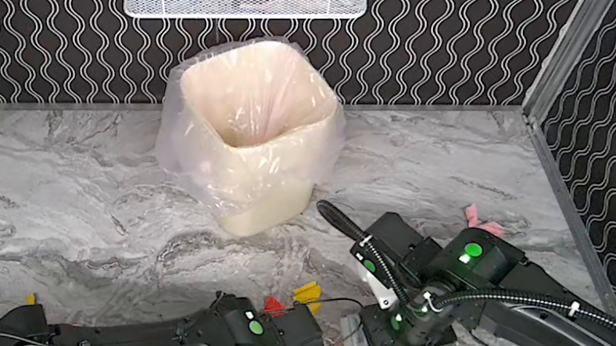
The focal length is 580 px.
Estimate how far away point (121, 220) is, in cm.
105.7
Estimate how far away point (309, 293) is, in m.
0.961
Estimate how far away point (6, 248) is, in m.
1.025
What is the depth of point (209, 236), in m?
1.034
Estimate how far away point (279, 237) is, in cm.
103.8
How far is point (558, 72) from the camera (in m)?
1.158
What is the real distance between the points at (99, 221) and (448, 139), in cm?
70.6
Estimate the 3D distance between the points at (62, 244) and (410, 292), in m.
0.628
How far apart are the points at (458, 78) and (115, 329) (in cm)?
97.3
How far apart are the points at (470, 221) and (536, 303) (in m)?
0.580
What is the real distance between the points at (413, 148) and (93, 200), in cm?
63.8
